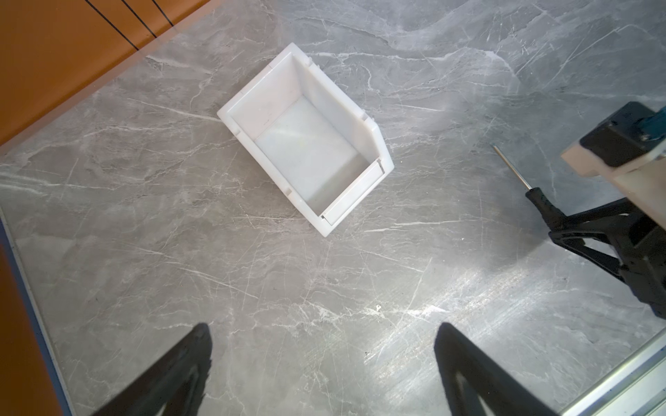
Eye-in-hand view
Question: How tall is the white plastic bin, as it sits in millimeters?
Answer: I'd say 79 millimeters.

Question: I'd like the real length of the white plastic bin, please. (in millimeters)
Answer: Estimated 184 millimeters.

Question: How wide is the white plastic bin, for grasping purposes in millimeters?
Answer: I'd estimate 119 millimeters.

